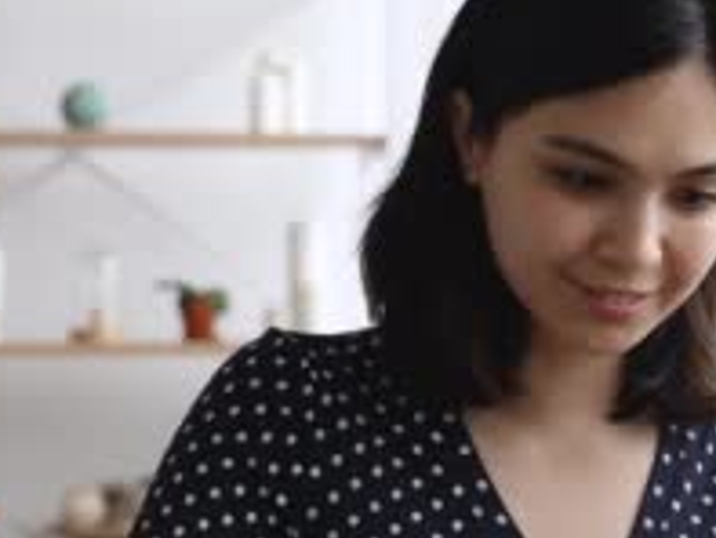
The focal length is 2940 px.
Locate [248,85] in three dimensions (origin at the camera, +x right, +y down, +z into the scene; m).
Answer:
(-0.21, -0.35, 5.66)

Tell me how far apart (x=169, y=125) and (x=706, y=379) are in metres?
3.87

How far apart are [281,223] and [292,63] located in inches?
14.5

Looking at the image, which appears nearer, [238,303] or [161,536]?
[161,536]

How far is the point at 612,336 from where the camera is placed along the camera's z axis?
5.64 feet

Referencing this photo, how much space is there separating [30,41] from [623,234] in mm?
4090

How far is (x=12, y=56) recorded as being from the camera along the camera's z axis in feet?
18.5

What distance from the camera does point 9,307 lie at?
5651mm

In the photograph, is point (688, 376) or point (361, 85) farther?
point (361, 85)

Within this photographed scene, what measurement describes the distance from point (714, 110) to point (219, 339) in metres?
3.82

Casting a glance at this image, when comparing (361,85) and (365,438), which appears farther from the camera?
(361,85)

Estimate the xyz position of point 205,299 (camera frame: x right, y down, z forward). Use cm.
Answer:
(-28, 6, 540)

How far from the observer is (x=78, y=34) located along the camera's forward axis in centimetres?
567

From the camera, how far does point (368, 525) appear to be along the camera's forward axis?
70.3 inches

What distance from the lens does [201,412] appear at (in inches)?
70.8

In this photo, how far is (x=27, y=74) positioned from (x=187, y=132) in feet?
1.13

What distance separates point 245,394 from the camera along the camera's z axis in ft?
5.90

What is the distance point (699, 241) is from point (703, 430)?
24cm

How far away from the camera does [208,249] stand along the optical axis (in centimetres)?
561

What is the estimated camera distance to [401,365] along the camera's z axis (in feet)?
6.03

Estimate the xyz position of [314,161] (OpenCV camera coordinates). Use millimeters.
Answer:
(-84, -208, 5745)
